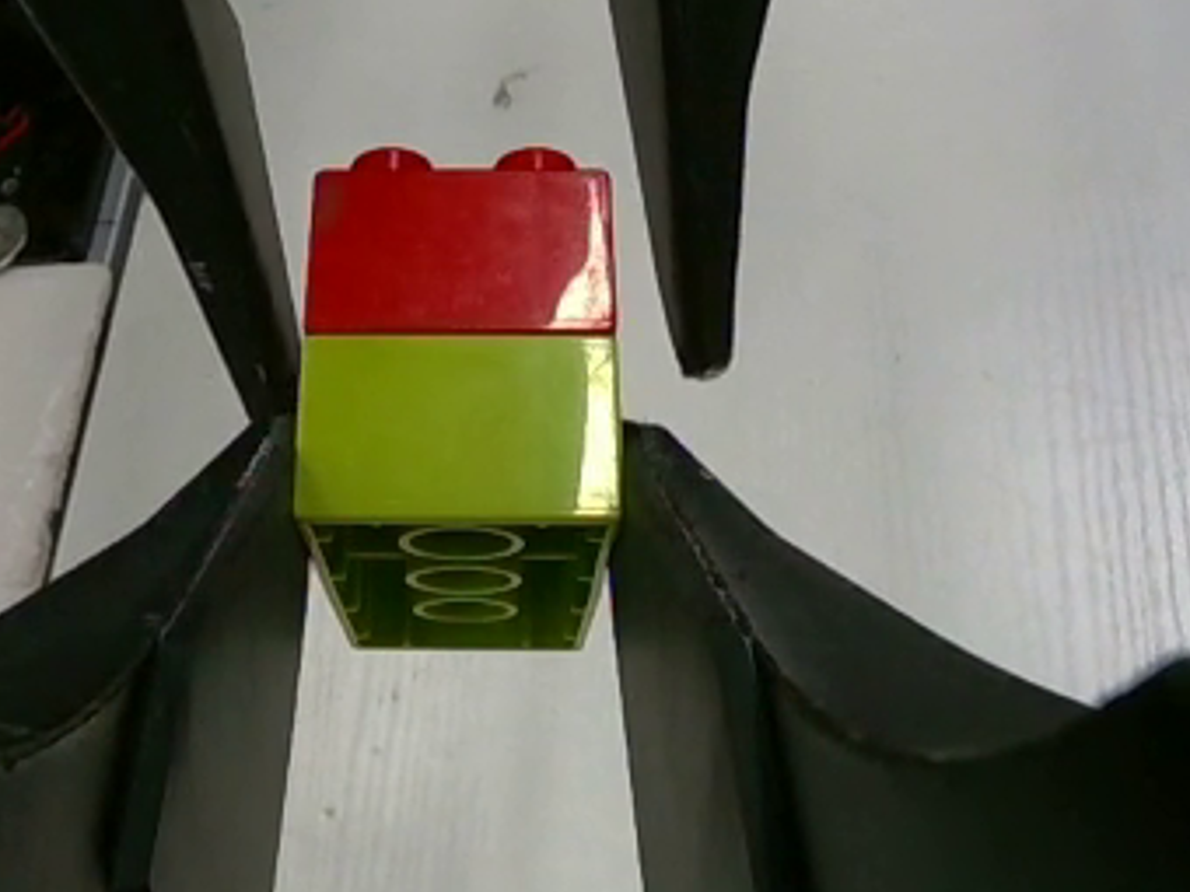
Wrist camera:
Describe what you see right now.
Dark gripper fingers surround a red toy brick stacked on a lime green one, above a pale, lightly grained surface.
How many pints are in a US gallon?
Eight pints.
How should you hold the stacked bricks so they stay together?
Grip firmly but gently, without twisting.
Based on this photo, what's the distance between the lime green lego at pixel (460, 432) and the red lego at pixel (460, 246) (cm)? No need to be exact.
2 cm.
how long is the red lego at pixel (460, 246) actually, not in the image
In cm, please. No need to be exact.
3 cm.
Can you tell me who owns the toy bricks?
No, I can't tell who owns them just from looking.
